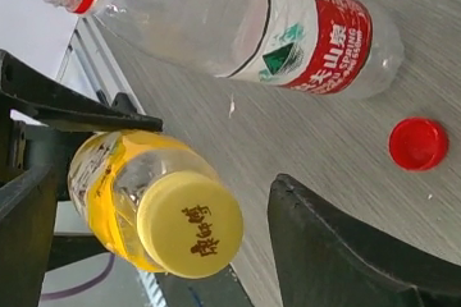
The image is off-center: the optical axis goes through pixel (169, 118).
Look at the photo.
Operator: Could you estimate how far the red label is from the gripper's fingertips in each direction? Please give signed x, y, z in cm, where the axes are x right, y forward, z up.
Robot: (10.0, 12.8, 6.9)
